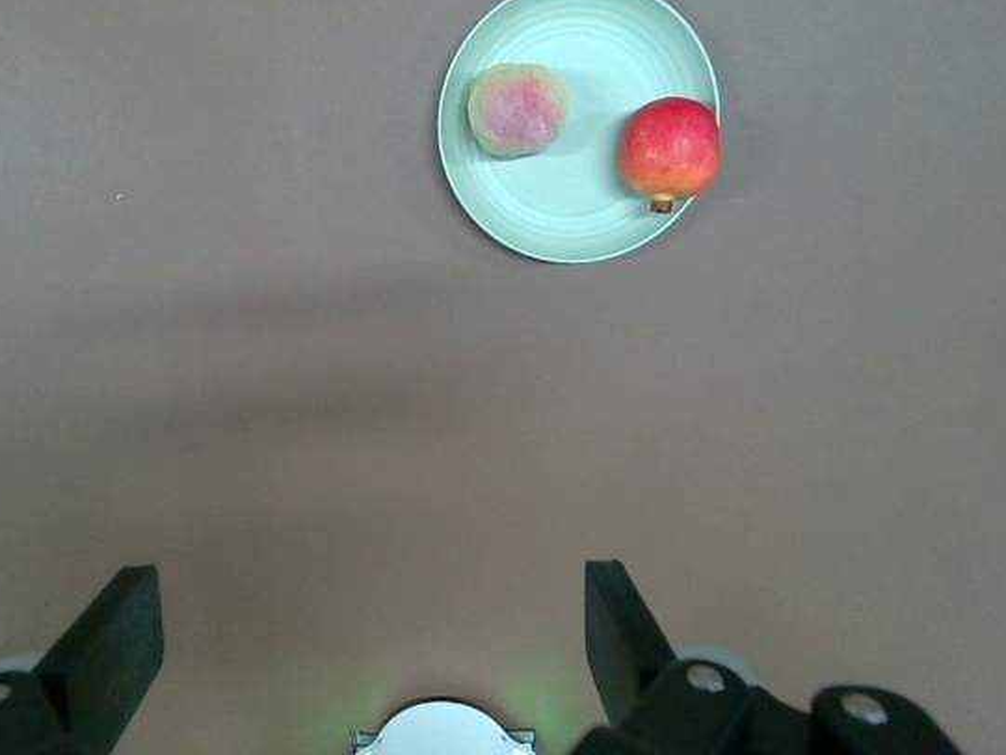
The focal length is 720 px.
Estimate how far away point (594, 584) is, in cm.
13.9
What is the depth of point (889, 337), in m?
0.620
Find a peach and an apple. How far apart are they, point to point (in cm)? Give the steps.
Peach: pixel (519, 110), depth ≈ 53.8 cm
Apple: pixel (672, 149), depth ≈ 53.3 cm
Gap across the image ≈ 11.7 cm
Depth gap = 53.8 - 53.3 = 0.5 cm
Total distance = √(gap across the image² + depth gap²) = √(11.7² + 0.5²) = 11.7 cm
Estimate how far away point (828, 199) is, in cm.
59.9
